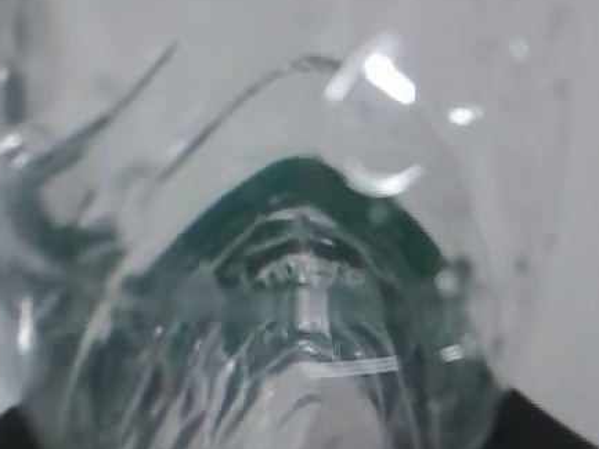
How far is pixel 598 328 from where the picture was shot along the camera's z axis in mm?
329

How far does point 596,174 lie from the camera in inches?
13.46

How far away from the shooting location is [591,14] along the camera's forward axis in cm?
35.3

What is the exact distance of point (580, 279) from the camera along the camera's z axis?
0.335m

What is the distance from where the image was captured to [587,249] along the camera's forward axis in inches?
13.25
